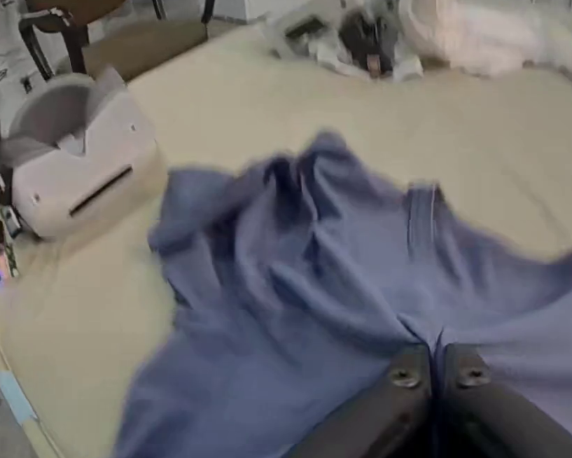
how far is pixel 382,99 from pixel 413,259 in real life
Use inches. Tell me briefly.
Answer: Looks like 10.5 inches.
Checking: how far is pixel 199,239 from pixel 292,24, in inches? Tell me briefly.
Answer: Somewhere around 16.2 inches.
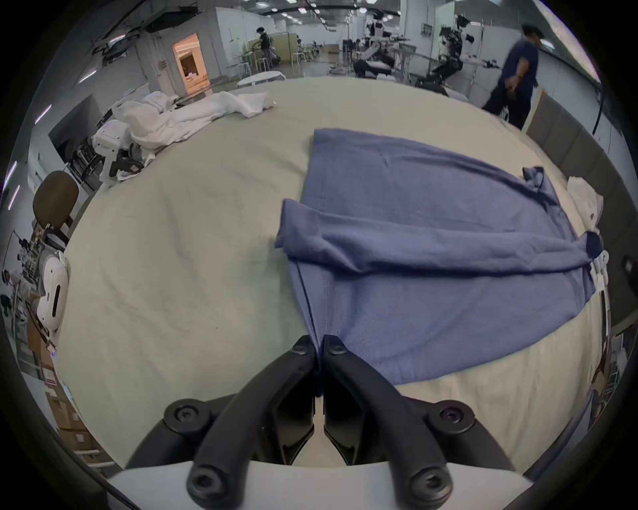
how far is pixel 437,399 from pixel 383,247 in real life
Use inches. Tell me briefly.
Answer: Looks like 5.4 inches.
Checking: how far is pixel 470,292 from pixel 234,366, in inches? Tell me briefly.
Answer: Somewhere around 8.2 inches.
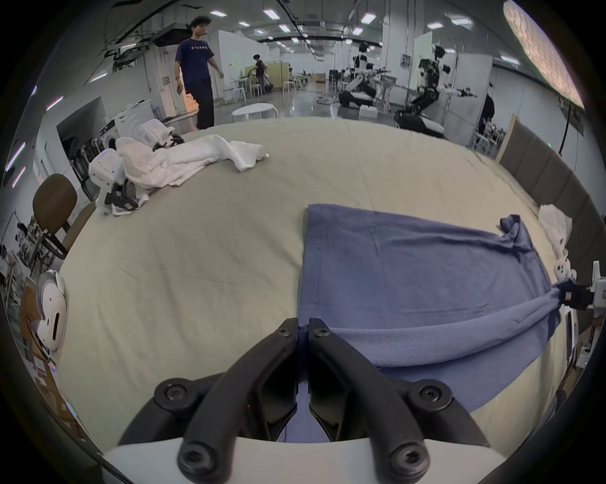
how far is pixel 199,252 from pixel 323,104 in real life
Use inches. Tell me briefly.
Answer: Looks like 169.0 inches.
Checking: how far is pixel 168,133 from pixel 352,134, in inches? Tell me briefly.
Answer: Somewhere around 25.9 inches.
